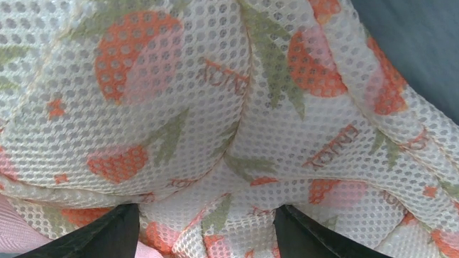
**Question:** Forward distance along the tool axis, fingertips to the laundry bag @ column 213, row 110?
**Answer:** The laundry bag @ column 213, row 110: 0.008 m.

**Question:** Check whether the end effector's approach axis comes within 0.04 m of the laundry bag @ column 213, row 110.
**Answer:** no

